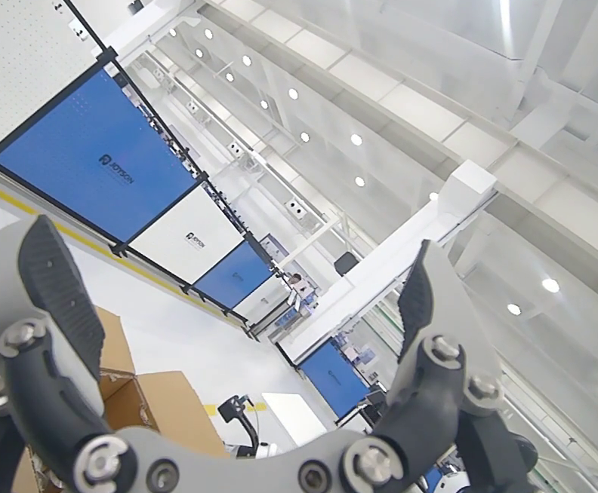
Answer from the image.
Operator: what is distance between the spot at pixel (561, 9) and the spot at pixel (552, 260)
A: 16.1 feet B: 44.2 feet C: 26.7 feet
Robot: A
Operator: what is distance between the spot at pixel (588, 408) and the spot at pixel (581, 43)
A: 56.0 feet B: 28.4 feet
Robot: B
Operator: what is distance between the spot at pixel (54, 185) and the spot at pixel (354, 111)
A: 27.9 feet B: 13.4 feet
Robot: A
Operator: Work out how far the spot at pixel (588, 408) is from the camera's viewpoint.
A: 17.8 feet B: 32.4 feet C: 59.1 feet
Robot: B
